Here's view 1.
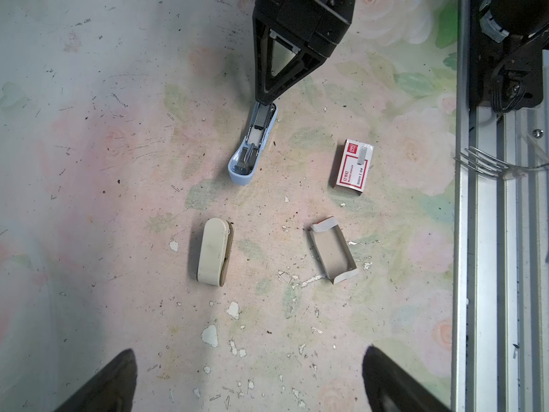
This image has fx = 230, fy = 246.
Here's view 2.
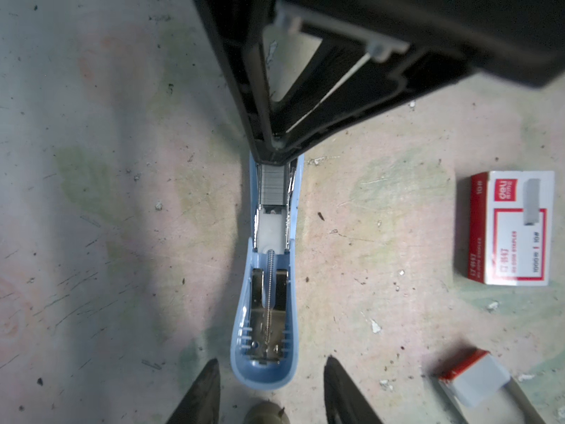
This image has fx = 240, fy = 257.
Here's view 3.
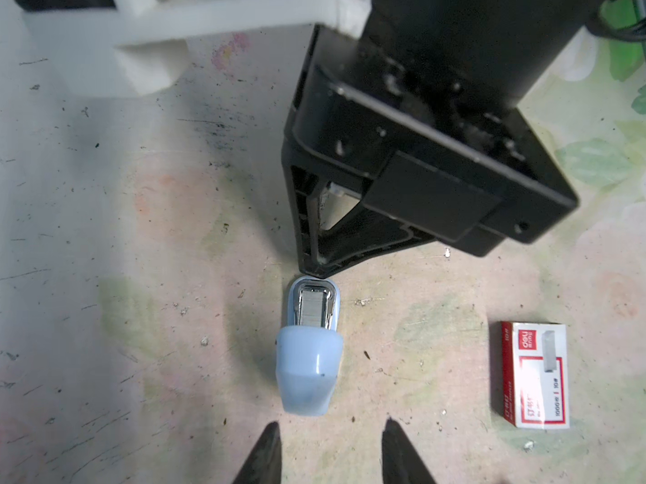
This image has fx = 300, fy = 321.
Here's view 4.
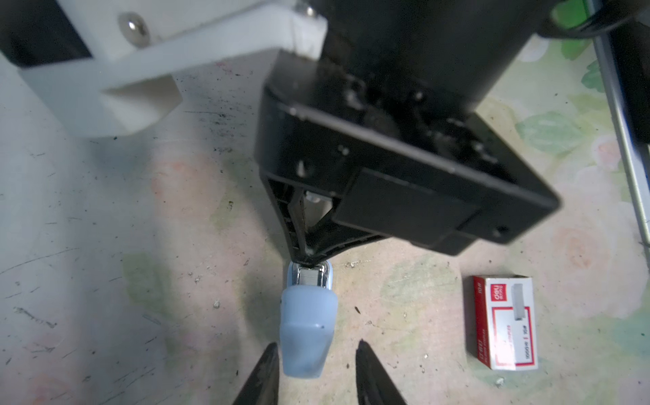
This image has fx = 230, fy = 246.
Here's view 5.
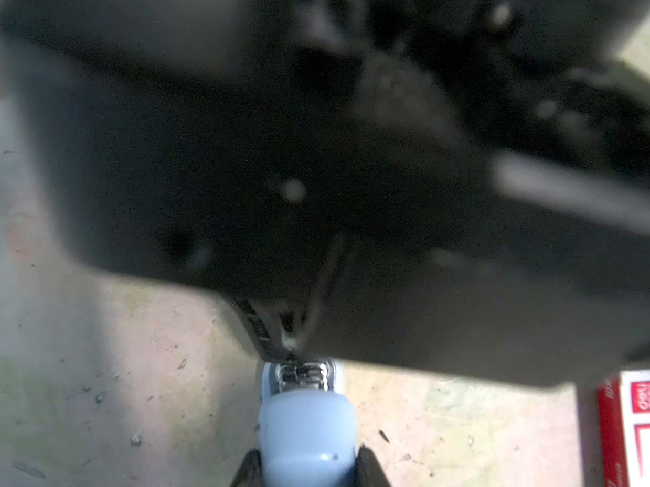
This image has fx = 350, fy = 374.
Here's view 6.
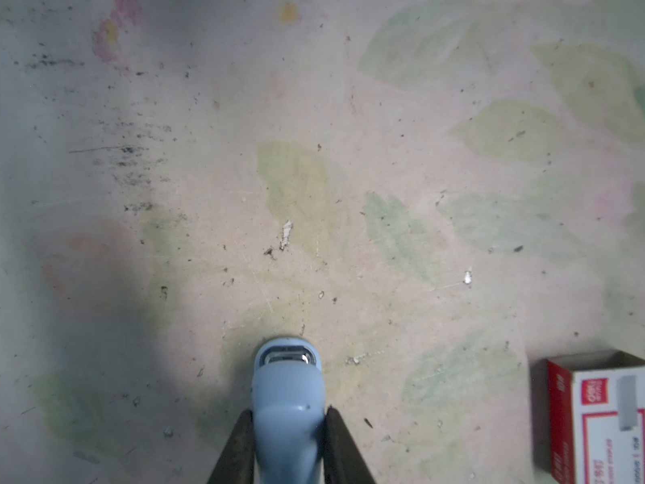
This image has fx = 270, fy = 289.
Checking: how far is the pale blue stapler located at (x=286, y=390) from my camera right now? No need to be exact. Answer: 3 inches
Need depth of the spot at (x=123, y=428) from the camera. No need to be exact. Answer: 4 inches
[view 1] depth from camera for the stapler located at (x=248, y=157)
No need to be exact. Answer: 10 inches
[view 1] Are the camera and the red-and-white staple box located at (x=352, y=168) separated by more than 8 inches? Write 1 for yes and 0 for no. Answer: 1
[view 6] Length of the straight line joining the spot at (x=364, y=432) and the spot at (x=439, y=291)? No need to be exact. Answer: 3 inches
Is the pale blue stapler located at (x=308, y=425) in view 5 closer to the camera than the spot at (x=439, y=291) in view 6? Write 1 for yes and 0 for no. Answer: 1
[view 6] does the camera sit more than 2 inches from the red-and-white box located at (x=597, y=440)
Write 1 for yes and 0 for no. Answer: 1
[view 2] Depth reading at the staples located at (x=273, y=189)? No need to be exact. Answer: 4 inches
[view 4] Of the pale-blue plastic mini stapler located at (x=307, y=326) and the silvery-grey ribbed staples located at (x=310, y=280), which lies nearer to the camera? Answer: the pale-blue plastic mini stapler
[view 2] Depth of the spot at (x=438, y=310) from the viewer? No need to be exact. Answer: 5 inches
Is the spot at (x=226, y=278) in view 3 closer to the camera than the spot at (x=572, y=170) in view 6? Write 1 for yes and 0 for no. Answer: 0
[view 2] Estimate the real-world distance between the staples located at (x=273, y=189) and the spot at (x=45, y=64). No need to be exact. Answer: 6 inches
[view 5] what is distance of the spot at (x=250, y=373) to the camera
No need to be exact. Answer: 5 inches
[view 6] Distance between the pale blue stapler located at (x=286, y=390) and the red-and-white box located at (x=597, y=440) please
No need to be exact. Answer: 5 inches
